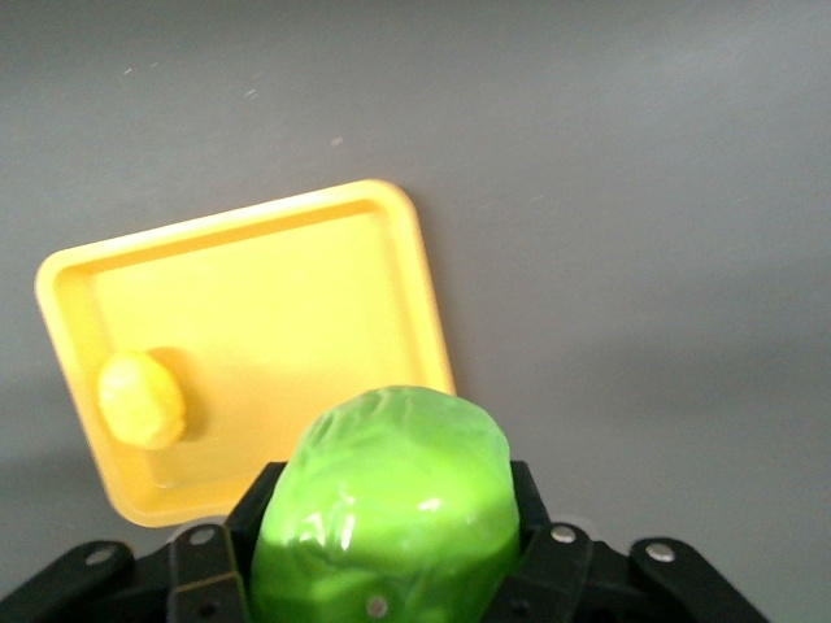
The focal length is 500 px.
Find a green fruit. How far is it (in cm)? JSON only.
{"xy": [386, 499], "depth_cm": 11.3}
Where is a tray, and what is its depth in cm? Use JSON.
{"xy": [248, 299], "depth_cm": 43.3}
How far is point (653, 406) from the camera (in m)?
0.439
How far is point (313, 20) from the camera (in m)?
0.390
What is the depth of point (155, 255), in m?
0.426
